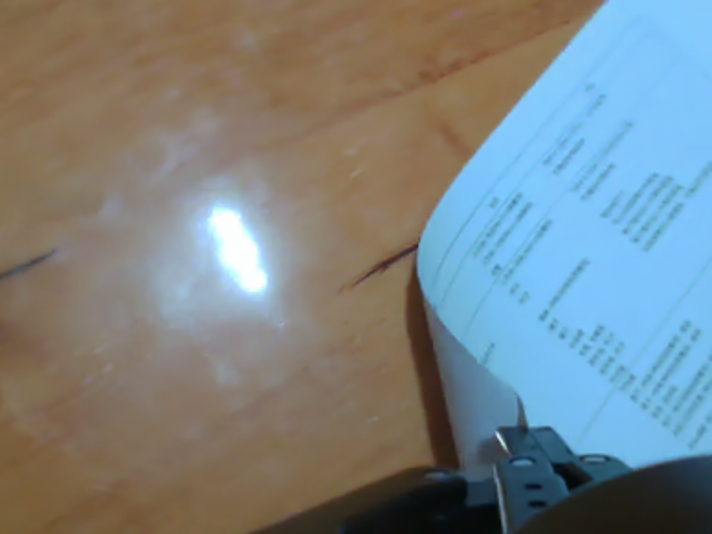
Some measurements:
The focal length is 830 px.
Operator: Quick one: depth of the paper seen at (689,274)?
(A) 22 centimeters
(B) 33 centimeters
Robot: B
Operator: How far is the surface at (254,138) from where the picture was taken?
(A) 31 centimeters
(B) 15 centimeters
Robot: A
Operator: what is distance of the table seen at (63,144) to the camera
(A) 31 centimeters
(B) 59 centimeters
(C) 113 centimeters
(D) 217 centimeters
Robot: A
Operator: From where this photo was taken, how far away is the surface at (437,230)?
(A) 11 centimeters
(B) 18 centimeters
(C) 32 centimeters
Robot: C
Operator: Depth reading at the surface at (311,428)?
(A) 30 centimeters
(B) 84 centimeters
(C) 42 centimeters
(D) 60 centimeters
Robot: A
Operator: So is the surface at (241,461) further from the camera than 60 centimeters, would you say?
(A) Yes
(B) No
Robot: B
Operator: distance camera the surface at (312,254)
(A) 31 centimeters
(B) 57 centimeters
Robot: A
